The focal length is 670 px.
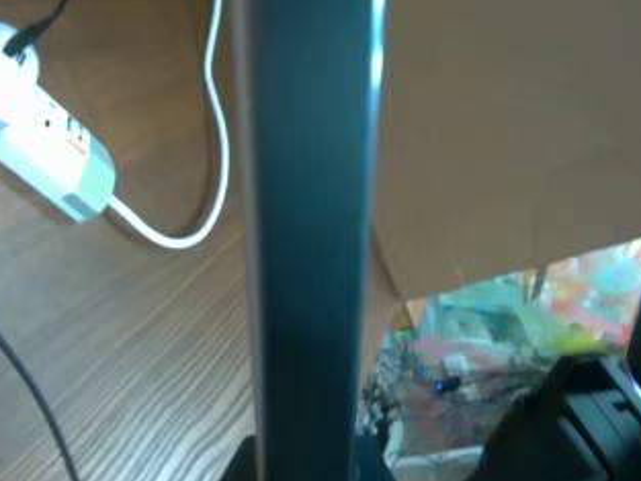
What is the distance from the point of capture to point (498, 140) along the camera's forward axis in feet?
2.928

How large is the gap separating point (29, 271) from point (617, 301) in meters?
2.338

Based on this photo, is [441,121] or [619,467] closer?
[619,467]

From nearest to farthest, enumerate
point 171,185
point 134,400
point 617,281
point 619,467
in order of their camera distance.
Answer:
point 619,467 < point 134,400 < point 171,185 < point 617,281

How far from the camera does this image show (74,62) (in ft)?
1.817

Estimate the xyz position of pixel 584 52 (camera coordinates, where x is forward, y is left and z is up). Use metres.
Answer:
(0.806, -0.321, 0.230)

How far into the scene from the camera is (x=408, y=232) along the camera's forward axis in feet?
3.305

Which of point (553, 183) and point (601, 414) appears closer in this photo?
point (601, 414)

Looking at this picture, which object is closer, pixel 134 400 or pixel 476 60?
pixel 134 400

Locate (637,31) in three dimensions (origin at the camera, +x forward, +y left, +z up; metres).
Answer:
(0.779, -0.373, 0.246)

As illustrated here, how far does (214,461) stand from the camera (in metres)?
0.580

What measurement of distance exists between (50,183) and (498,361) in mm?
2237

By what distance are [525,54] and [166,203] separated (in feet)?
1.618

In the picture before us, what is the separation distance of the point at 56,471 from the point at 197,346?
182mm

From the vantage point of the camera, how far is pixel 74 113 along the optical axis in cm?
53.8

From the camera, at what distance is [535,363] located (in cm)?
245.4

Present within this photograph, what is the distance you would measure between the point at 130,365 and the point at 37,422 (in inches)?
3.75

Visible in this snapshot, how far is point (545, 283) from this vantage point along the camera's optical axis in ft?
8.050

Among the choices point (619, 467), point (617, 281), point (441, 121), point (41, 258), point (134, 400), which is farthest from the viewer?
point (617, 281)

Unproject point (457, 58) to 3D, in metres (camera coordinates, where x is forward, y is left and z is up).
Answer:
(0.853, -0.176, 0.235)

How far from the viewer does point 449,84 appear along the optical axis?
2.866 ft

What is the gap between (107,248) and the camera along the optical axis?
532 mm

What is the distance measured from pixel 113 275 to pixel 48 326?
0.257 feet
